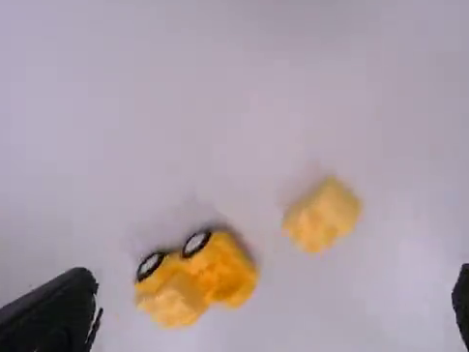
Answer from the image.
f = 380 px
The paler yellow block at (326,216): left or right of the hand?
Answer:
The paler yellow block at (326,216)? right.
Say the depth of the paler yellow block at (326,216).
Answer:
I'd say 10.1 in.
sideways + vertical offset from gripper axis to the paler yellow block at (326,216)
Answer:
The gripper should go 1.3 in to the right and 3.2 in down.
